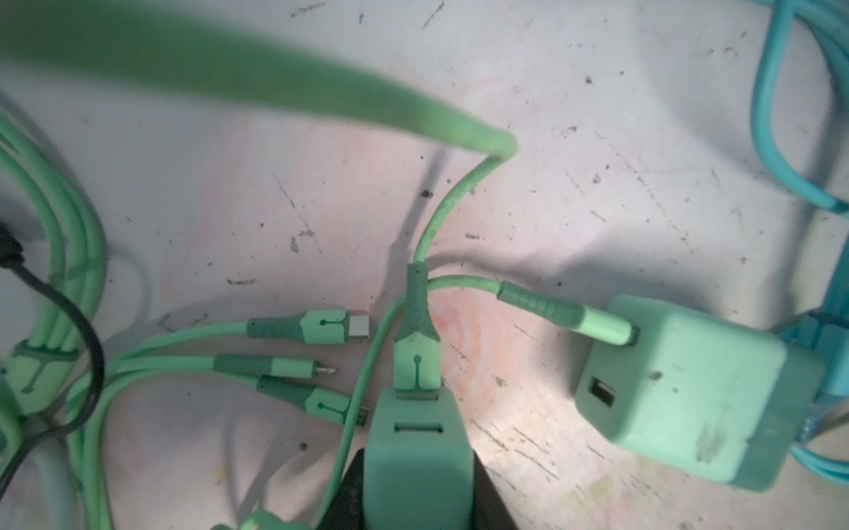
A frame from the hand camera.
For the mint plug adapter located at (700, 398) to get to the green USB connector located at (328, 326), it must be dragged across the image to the left.
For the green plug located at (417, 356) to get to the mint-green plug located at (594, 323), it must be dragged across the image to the right.
